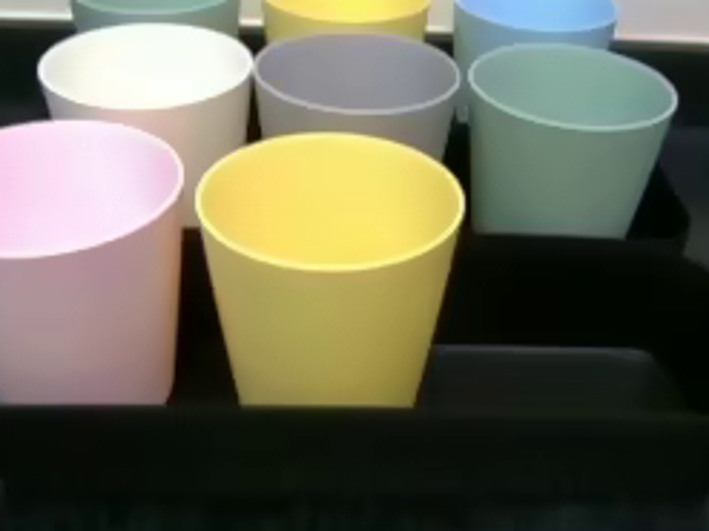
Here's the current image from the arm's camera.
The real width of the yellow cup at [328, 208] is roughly 2.5 in.
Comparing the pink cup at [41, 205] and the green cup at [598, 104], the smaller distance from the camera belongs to the pink cup.
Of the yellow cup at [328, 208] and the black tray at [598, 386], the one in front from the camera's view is the yellow cup.
